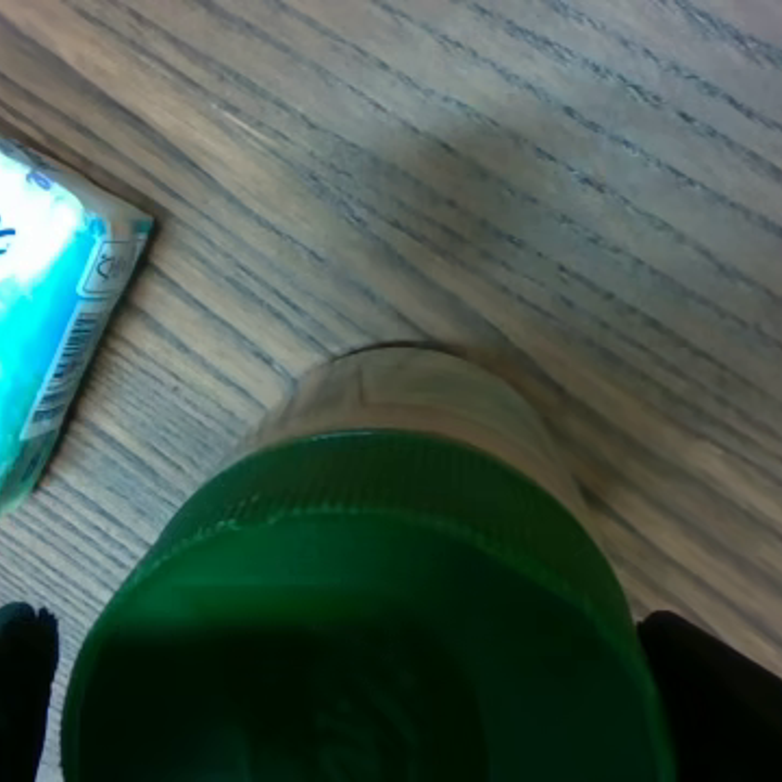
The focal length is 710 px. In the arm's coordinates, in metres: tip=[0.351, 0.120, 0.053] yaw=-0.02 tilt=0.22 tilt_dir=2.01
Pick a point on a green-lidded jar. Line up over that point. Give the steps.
Green-lidded jar: pixel (366, 626)
Spot straight below the gripper: (355, 646)
Offset right in the image ≈ 0.003 m
Offset up in the image ≈ 0.018 m
Image right, in the arm's axes = (cos(yaw), sin(yaw)) = (cos(-0.02), sin(-0.02)) = (1.000, -0.020)
Image up, in the arm's axes = (-sin(yaw), cos(yaw)) = (0.020, 1.000)
Move = offset right · image right + offset up · image up = 0.003 · (1.000, -0.020) + 0.018 · (0.020, 1.000) = (0.003, 0.018) m
Goal = tip + move = (0.351, 0.120) + (0.003, 0.018) = (0.354, 0.138) m
Length of the move = √(0.003² + 0.018²) = 0.018 m
Lined up to begin with (within 0.02 m)? 0.018 < 0.02, so yes
